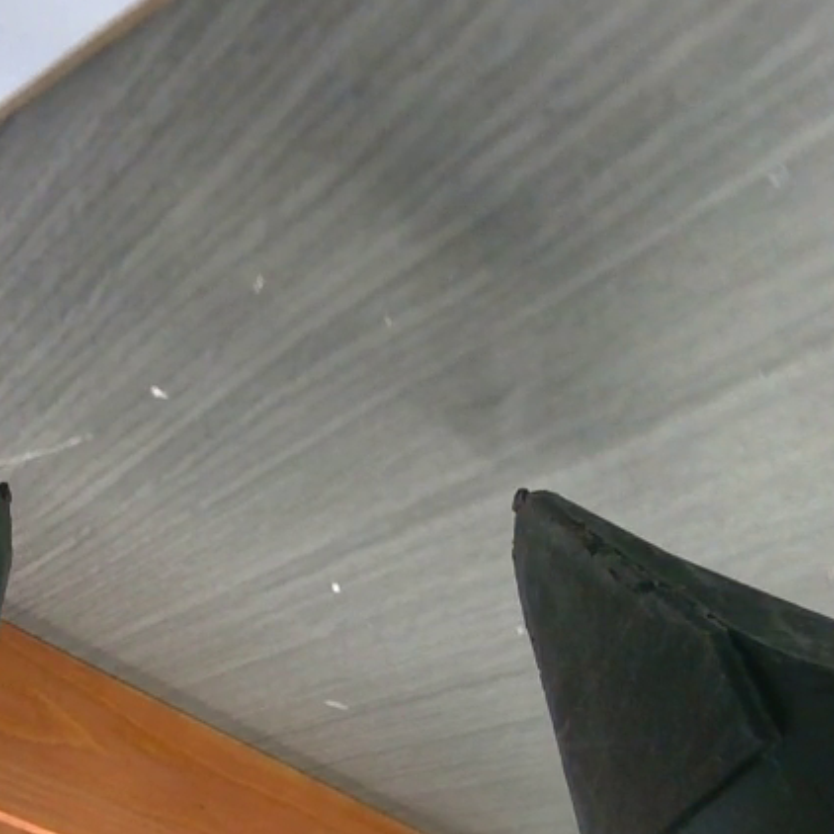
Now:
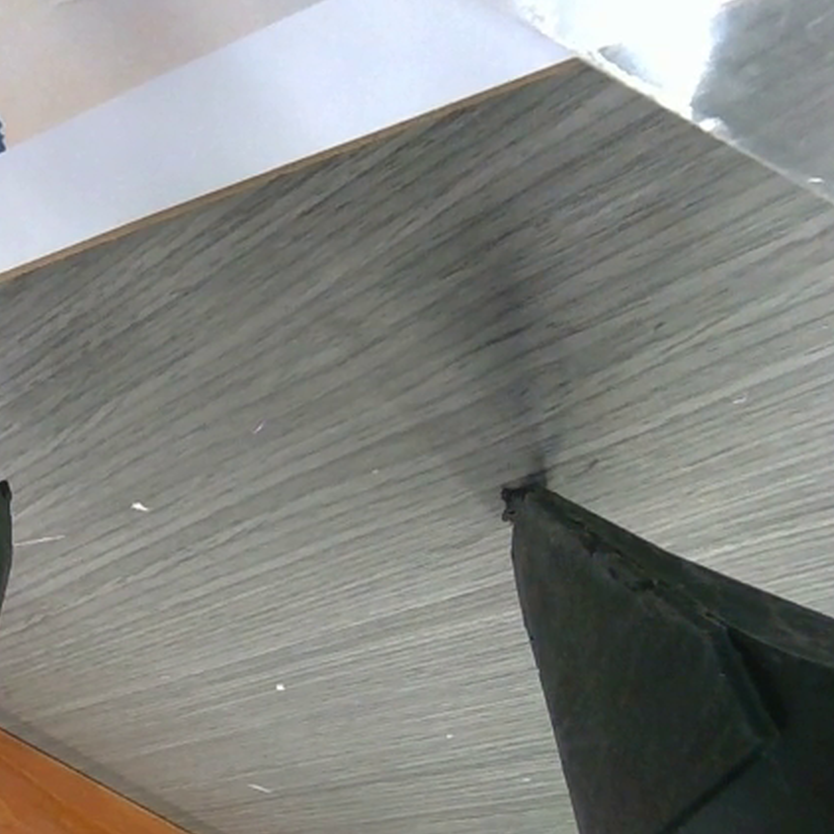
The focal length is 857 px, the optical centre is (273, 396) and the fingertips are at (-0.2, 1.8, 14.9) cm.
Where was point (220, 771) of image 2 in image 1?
[294, 689]
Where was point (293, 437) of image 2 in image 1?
[297, 290]
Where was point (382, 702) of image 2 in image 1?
[443, 596]
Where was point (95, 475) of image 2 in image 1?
[108, 361]
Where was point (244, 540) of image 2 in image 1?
[268, 419]
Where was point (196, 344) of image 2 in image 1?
[178, 195]
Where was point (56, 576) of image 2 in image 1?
[93, 481]
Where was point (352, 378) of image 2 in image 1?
[344, 210]
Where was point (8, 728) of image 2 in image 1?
[82, 656]
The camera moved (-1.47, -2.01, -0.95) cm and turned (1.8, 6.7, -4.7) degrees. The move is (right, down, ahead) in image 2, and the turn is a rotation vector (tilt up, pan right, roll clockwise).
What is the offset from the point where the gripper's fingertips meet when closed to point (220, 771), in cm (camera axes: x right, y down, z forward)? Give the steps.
Same point in image 1: (294, 689)
Lens distortion: small
With the camera's turn undone = (294, 689) rotated by (-1.8, -6.7, 4.7) degrees = (168, 718)
Disparity in y = 718 − 771 = -53 px
Pixels from centre = 718 − 396 = 322 px
Depth = (focal length × move down − pixels from centre × move ahead) / disparity = (857 × (-2.01) − 322 × (-0.95)) / (-53) = (-1722.57 − (-305.9)) / (-53) = -1416.67 / (-53) = 26.7 cm
Right of the camera = (x − centre x) × depth / focal length = (220 − 273) × 26.7 / 857 = -1.7 cm
Down from the camera = (y − centre y) × depth / focal length = (771 − 396) × 26.7 / 857 = 11.7 cm
From the fingertips = (right, down, depth) − fingertips = (-1.7, 11.7, 26.7) − (-0.2, 1.8, 14.9) = (-1.5, 9.9, 11.8) cm
Is that point where the fingertips would close? no
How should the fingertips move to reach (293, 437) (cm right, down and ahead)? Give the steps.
Same point in image 1: (297, 290)
Lens distortion: small
With the camera's turn undone = (297, 290) rotated by (-1.8, -6.7, 4.7) degrees = (204, 315)
Disparity in y = 315 − 437 = -122 px
Pixels from centre = 315 − 396 = -81 px
Depth = (focal length × move down − pixels from centre × move ahead) / disparity = (857 × (-2.01) − (-81) × (-0.95)) / (-122) = (-1722.57 − 76.95) / (-122) = -1799.52 / (-122) = 14.8 cm
Right of the camera = (x − centre x) × depth / focal length = (293 − 273) × 14.8 / 857 = 0.3 cm
Down from the camera = (y − centre y) × depth / focal length = (437 − 396) × 14.8 / 857 = 0.7 cm
From the fingertips = (right, down, depth) − fingertips = (0.3, 0.7, 14.8) − (-0.2, 1.8, 14.9) = (0.5, -1.1, -0.1) cm
Is that point where the fingertips would close? maybe
